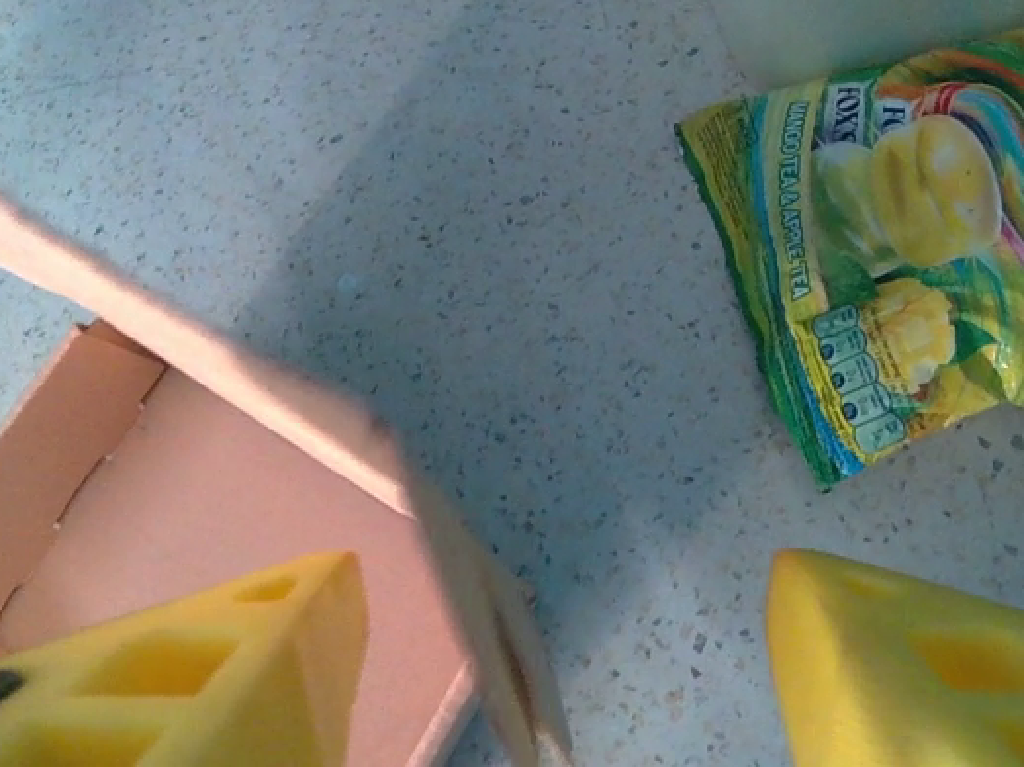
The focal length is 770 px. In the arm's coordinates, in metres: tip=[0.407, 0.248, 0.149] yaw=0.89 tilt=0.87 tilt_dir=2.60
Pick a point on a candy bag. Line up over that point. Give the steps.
Candy bag: pixel (942, 259)
Where the gripper would land: (641, 612)
Error right in the picture ≈ 0.084 m
Error up in the picture ≈ 0.082 m
Picture right, in the arm's axes = (cos(yaw), sin(yaw)) = (cos(0.89), sin(0.89)) = (0.629, 0.777)
Picture up, in the arm's axes = (-sin(yaw), cos(yaw)) = (-0.777, 0.629)
Move = error right · picture right + error up · picture up = 0.084 · (0.629, 0.777) + 0.082 · (-0.777, 0.629) = (-0.011, 0.117) m
Target = tip + move = (0.407, 0.248) + (-0.011, 0.117) = (0.396, 0.365) m
Length of the move = √((-0.011)² + 0.117²) = 0.118 m
Lined up before the move (within 0.02 m)? 0.118 ≥ 0.02, so no
